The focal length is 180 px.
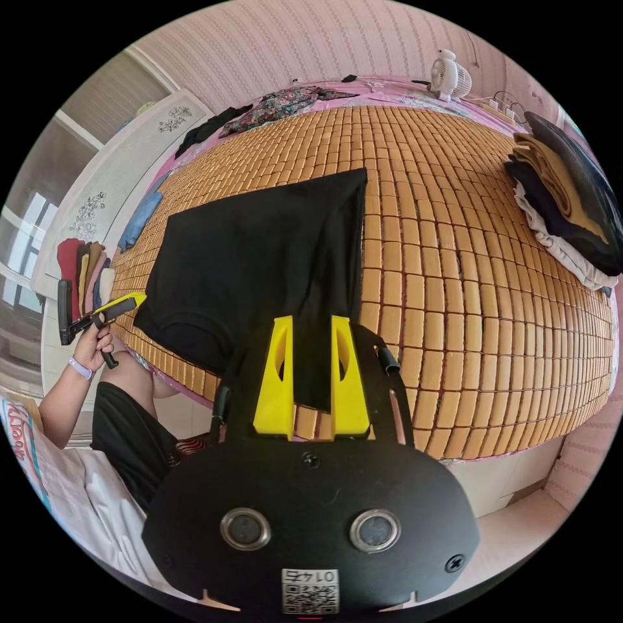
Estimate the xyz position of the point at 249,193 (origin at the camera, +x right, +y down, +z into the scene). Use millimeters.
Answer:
(-116, -228, 278)

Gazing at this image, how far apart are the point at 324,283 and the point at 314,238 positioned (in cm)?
6.4

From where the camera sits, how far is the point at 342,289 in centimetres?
18.3

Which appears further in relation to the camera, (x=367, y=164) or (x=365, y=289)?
(x=367, y=164)

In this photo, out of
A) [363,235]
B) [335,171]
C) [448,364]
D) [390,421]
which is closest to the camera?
[390,421]

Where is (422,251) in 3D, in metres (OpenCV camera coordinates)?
(0.125, -0.073, 0.175)

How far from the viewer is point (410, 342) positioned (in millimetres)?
158

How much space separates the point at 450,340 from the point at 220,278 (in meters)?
0.295

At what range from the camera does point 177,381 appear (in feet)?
0.775

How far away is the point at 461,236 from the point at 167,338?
1.513 ft

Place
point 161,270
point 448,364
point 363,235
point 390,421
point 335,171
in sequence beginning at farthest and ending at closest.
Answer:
1. point 161,270
2. point 335,171
3. point 363,235
4. point 448,364
5. point 390,421

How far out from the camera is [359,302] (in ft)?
0.582

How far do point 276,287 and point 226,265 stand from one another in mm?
101

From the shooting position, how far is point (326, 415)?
6.62 inches

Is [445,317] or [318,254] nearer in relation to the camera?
[445,317]

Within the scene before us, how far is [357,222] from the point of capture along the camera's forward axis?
19.7 cm

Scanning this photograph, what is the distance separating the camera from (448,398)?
0.442ft

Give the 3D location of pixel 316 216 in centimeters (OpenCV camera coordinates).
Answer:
(0.5, -13.3, 22.0)

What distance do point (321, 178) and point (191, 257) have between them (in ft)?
0.859

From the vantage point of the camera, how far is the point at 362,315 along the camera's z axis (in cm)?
17.7

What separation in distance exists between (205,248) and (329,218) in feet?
0.711

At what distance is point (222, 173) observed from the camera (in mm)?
361

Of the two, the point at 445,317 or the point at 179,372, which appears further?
the point at 179,372
